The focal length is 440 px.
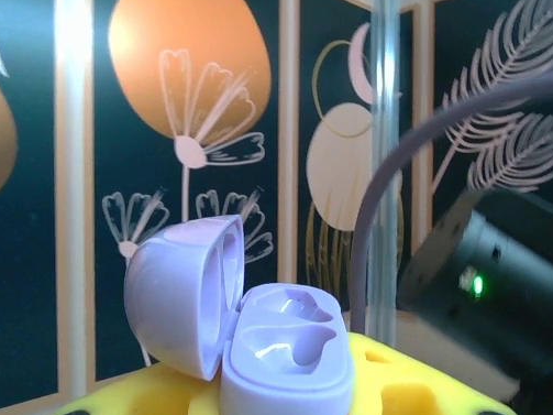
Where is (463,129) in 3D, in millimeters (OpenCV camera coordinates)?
(343, -143, 793)

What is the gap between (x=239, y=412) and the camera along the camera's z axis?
2.39 inches

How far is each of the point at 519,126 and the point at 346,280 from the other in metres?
0.424

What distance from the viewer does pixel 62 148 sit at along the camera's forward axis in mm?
513

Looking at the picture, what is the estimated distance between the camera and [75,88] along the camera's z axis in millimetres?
520

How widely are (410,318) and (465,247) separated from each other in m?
0.765

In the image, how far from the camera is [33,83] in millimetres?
490

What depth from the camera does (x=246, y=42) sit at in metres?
0.686

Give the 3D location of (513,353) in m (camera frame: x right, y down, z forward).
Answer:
(0.095, 0.059, 0.173)

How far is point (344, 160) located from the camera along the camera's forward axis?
0.851m

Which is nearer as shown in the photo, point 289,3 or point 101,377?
point 101,377

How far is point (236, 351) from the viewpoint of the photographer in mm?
66

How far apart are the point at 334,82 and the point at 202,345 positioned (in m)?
0.814

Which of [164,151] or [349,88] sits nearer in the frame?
[164,151]

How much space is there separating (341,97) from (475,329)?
714 millimetres

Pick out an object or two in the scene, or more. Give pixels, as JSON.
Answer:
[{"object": "open lilac case", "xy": [284, 368]}]

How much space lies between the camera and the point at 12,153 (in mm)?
479

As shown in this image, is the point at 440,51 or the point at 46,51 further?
the point at 440,51
